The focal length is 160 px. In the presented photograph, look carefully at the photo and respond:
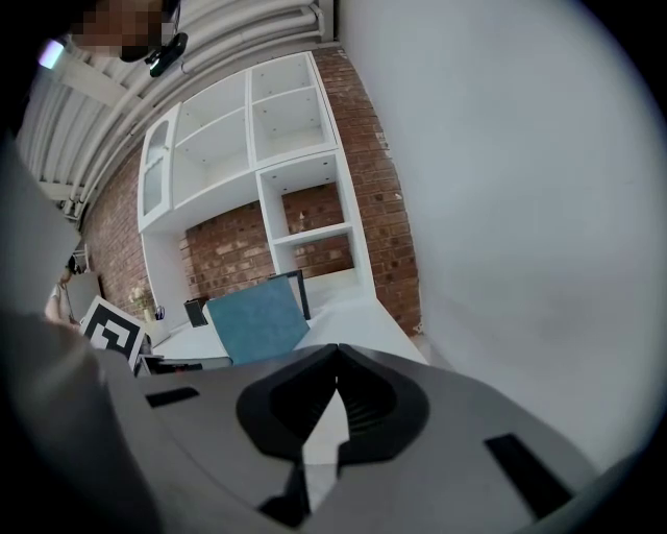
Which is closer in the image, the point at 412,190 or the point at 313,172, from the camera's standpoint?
the point at 313,172

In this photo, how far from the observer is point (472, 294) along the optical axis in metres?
0.412

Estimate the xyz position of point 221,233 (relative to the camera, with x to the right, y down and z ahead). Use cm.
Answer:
(-64.5, -19.4, 75.7)

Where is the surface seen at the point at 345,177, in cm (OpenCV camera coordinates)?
(2.7, -27.8, 44.8)

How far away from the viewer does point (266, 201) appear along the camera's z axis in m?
0.471

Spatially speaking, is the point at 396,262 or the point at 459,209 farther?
the point at 396,262

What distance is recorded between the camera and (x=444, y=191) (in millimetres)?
439

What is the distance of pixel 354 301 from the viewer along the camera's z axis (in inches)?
19.80

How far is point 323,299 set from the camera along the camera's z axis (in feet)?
1.887

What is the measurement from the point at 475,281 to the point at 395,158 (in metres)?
0.674

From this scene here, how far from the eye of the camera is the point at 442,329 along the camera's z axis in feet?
2.027

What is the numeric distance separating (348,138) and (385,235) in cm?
55.8

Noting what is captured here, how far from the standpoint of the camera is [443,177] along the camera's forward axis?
422 millimetres

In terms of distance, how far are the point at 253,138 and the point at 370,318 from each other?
27.26 inches

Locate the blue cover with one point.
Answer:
[258, 319]

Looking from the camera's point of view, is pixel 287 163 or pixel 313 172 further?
pixel 313 172

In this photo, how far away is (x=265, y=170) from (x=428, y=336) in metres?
1.064

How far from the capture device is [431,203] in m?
0.529
